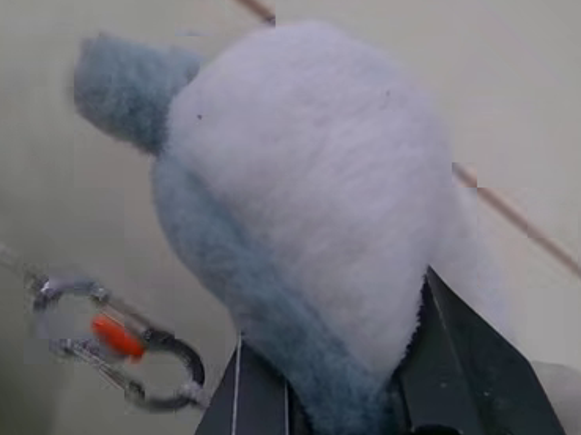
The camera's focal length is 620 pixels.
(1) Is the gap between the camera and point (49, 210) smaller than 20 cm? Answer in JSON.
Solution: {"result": true}
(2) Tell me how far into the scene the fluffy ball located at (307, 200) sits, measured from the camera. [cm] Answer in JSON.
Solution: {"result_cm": 7.1}
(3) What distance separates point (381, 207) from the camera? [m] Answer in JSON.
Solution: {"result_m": 0.073}
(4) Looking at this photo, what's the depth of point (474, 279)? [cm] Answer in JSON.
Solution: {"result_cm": 9.5}
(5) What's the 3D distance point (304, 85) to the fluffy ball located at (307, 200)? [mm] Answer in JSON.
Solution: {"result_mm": 15}
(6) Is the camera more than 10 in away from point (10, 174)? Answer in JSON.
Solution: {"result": false}
